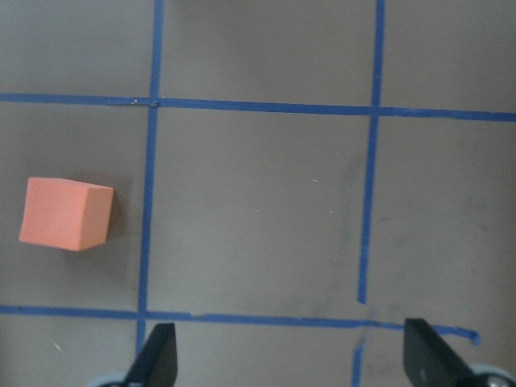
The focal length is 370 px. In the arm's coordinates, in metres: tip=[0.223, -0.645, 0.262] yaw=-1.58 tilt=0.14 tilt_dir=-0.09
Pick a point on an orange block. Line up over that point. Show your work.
Orange block: pixel (67, 211)
Where the gripper would land: (270, 255)
Error right in the image ≈ -0.192 m
Error up in the image ≈ 0.053 m
Image right, in the arm's axes = (cos(yaw), sin(yaw)) = (cos(-1.58), sin(-1.58)) = (-0.009, -1.000)
Image up, in the arm's axes = (-sin(yaw), cos(yaw)) = (1.000, -0.009)
Move = error right * image right + error up * image up = -0.192 * (-0.009, -1.000) + 0.053 * (1.000, -0.009) = (0.055, 0.192) m
New position = tip + move = (0.223, -0.645) + (0.055, 0.192) = (0.278, -0.453) m
Distance to move = sqrt(0.055^2 + 0.192^2) = 0.200 m
Lined up before the move (within 0.02 m)? 0.200 >= 0.02, so no
